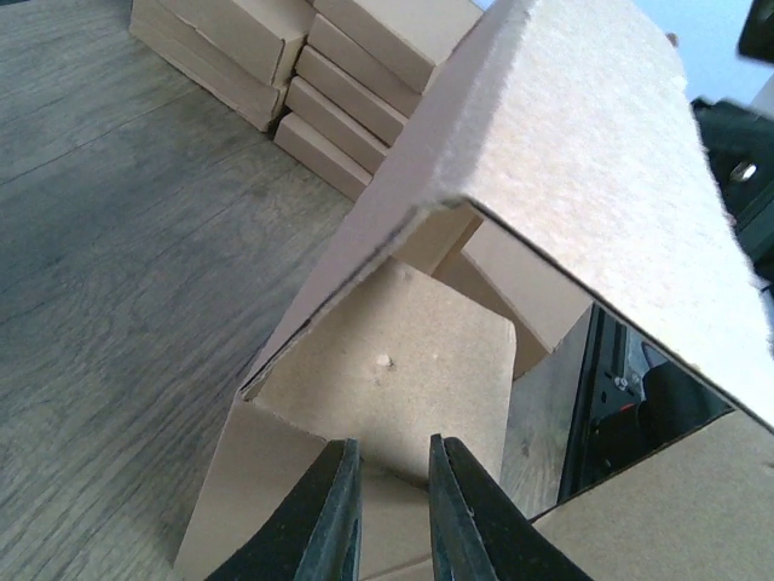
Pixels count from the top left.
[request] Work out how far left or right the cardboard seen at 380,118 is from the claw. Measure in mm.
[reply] My estimate is 13 millimetres to the left.
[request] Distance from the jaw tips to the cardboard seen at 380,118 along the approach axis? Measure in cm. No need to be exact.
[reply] 44 centimetres in the pointing direction.
